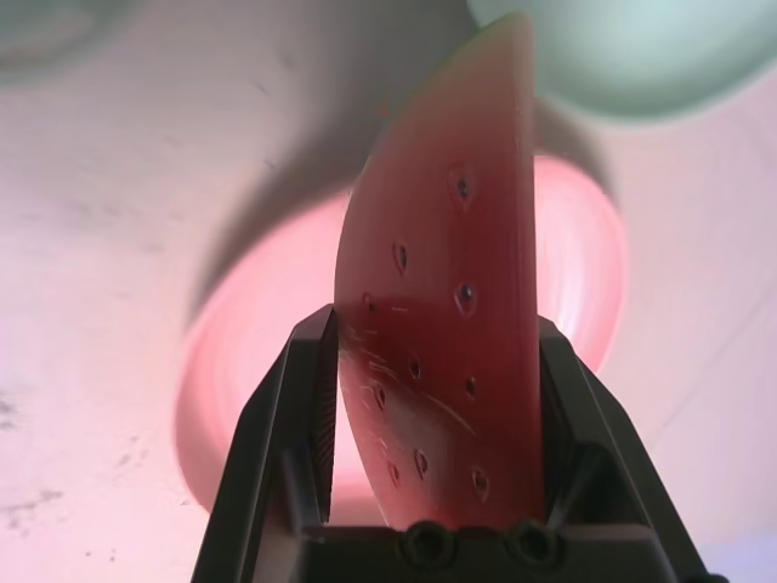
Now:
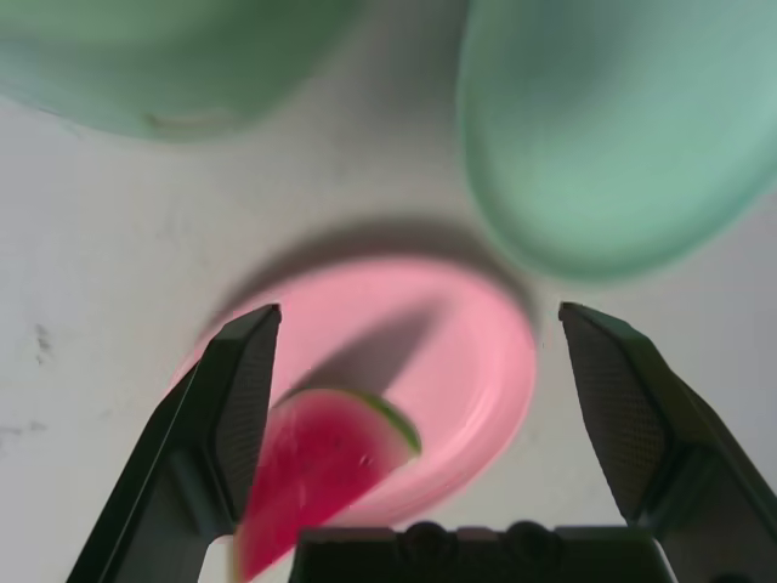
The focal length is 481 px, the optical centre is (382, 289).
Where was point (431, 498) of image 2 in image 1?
hidden
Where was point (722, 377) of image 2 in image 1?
out of view
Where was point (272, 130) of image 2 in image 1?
[156, 66]
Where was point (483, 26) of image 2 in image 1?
out of view
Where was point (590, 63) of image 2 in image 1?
out of view
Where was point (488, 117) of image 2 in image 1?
out of view
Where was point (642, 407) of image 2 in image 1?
on the gripper
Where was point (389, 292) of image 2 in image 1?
hidden
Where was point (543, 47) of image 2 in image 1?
out of view
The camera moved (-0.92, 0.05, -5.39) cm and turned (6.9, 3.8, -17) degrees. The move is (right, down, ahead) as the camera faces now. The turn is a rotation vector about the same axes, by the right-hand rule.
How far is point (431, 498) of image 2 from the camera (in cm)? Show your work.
Match in image 1: hidden, so can't triangulate
Depth by eye ≈ 32.7 cm
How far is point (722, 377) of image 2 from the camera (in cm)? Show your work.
Match in image 1: out of view, so can't triangulate
Depth by eye ≈ 35.6 cm
